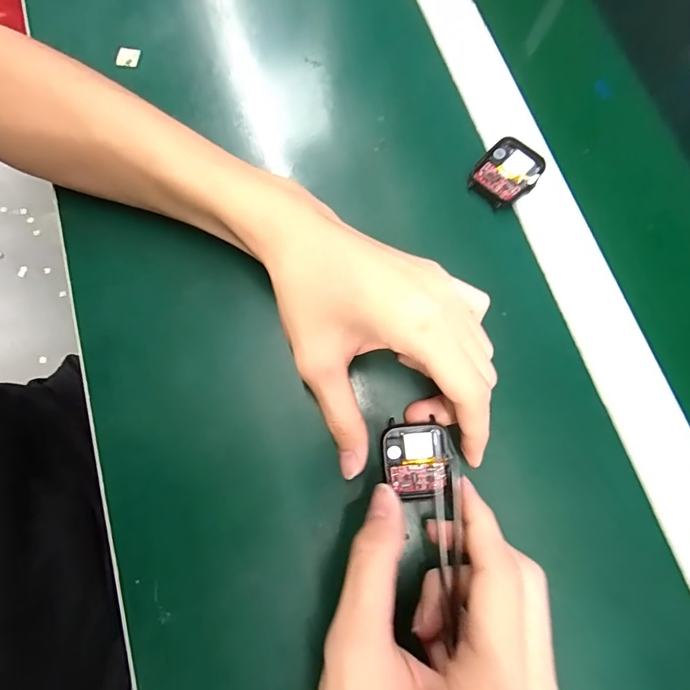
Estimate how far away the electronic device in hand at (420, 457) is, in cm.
21.3
